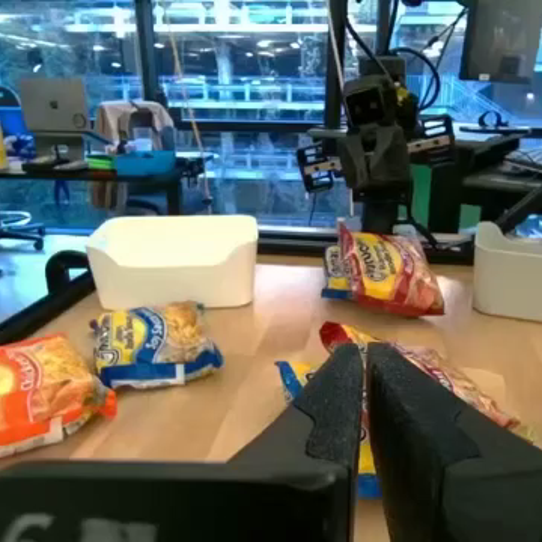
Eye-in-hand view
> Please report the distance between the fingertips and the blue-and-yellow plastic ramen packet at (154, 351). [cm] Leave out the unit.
36.6
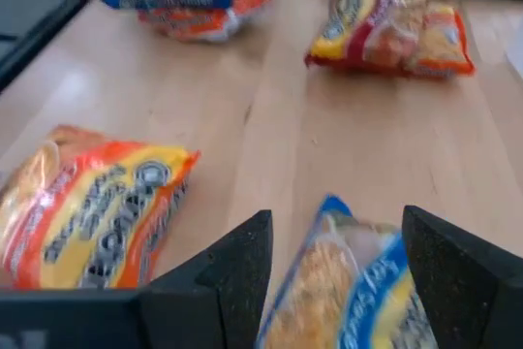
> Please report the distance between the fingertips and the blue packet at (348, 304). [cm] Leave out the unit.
7.7
